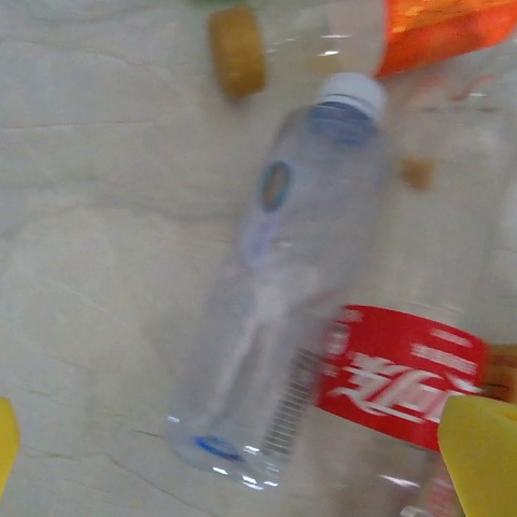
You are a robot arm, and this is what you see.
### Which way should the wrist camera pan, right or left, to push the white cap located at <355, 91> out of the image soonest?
Left

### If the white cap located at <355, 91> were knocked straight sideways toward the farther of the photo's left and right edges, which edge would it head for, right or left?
Left

